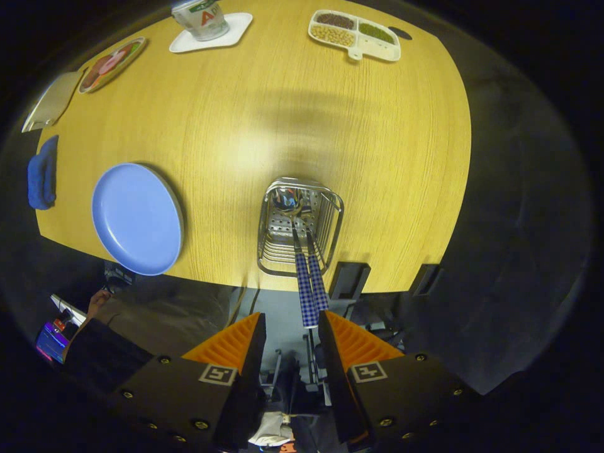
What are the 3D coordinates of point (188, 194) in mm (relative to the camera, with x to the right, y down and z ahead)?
(-163, -54, 263)

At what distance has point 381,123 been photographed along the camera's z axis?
0.790 feet

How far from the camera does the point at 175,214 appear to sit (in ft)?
0.783

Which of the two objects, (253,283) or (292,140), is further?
(253,283)

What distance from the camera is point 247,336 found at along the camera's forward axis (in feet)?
0.333

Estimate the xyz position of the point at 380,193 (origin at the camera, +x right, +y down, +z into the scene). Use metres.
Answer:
(0.114, -0.055, 0.279)

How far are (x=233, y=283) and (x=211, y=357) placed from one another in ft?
0.849

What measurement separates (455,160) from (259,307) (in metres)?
1.311

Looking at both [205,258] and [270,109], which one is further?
[205,258]

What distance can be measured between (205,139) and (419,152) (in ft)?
1.018

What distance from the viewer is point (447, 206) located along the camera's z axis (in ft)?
0.962

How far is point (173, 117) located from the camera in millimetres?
217

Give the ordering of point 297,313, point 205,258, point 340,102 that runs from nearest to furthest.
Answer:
point 340,102
point 205,258
point 297,313

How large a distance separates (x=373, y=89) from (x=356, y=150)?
120 millimetres

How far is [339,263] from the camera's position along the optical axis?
31.3 centimetres

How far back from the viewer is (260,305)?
120.8cm

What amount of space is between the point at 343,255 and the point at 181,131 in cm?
32.5

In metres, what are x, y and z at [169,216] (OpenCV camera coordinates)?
(-0.196, -0.019, 0.261)

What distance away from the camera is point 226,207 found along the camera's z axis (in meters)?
0.276

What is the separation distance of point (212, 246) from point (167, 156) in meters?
0.173

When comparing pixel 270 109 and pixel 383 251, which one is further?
pixel 383 251

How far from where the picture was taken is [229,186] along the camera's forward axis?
265 millimetres

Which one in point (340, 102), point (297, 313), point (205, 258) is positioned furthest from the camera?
point (297, 313)
